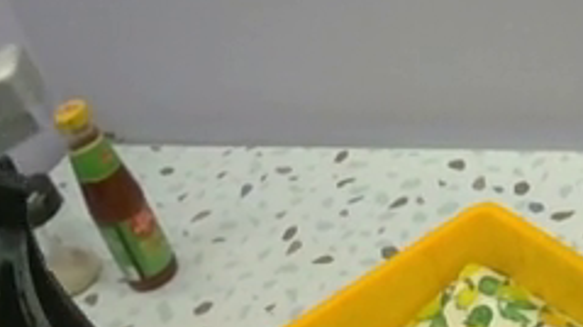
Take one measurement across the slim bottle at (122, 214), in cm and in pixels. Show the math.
Real size ≈ 18.9 cm
Edge pixels: (66, 102), (158, 286)
Size in pixels = sqrt((158 - 66)^2 + (286 - 102)^2) = 206 px
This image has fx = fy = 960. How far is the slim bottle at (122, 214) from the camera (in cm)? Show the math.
Depth = focal length * real size / size in pixels = 960 * 18.9 / 206 = 88.1 cm
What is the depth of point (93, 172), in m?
0.827
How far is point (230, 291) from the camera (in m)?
0.869
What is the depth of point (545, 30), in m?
0.829
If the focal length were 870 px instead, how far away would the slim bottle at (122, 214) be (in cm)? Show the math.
Depth = focal length * real size / size in pixels = 870 * 18.9 / 206 = 79.8 cm
